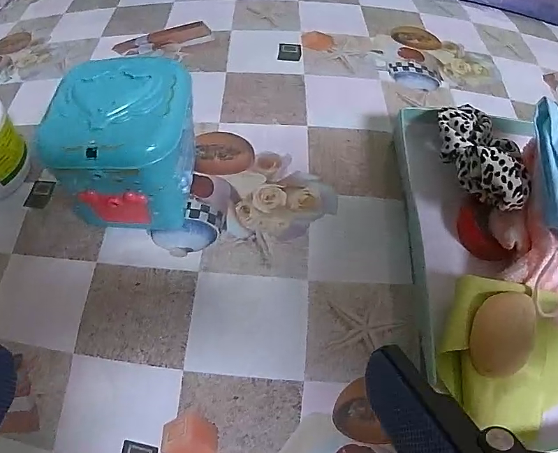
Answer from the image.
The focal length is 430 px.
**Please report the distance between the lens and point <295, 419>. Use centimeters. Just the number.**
21.4

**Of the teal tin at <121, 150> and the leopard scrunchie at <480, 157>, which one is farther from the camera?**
leopard scrunchie

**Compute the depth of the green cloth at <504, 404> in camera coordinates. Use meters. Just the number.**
0.210

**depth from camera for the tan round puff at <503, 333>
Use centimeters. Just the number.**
21.1

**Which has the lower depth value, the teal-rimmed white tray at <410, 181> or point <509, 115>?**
teal-rimmed white tray at <410, 181>

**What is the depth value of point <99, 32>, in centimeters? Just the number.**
38.2

